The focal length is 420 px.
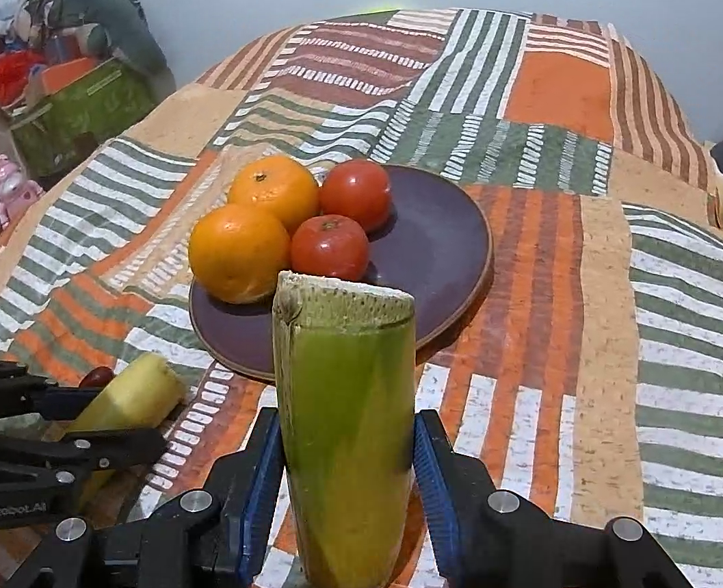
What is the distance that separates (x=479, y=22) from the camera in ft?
1.626

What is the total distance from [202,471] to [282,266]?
0.119 m

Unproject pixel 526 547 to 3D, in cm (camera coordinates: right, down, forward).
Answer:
(2.9, 4.3, 6.0)

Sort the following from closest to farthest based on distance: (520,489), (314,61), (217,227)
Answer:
(520,489) < (217,227) < (314,61)

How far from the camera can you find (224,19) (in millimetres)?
1185

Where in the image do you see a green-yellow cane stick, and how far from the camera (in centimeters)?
(344,428), 9.4 centimeters

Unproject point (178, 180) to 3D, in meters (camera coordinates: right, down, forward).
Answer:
(-0.185, -0.119, 0.395)

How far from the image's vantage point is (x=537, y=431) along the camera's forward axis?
6.91 inches

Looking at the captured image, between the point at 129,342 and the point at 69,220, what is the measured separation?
0.208 meters

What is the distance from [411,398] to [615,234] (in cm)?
21.3

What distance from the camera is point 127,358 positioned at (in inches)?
9.25

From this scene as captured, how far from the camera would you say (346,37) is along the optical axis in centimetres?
48.2

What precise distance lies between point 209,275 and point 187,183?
20.9 centimetres

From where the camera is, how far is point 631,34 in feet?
2.889

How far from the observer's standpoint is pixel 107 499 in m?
0.164

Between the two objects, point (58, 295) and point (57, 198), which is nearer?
point (58, 295)

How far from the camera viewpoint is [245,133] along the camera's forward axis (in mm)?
402

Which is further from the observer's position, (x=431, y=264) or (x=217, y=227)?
(x=431, y=264)
